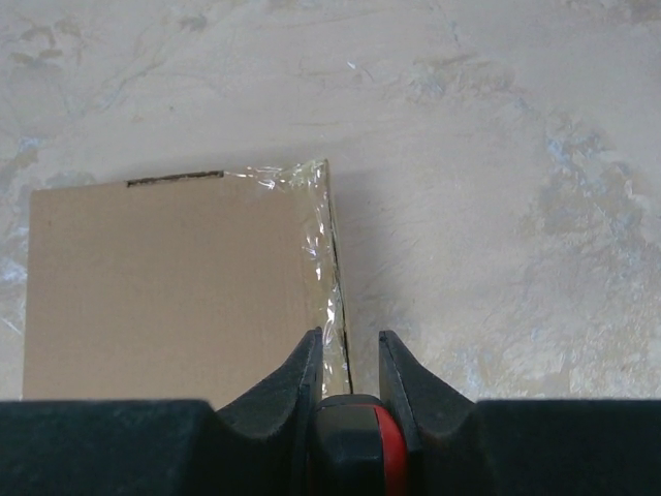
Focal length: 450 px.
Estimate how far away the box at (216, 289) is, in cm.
26.2
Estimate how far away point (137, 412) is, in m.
0.034
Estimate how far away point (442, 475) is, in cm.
3.1
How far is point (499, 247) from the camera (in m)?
0.327
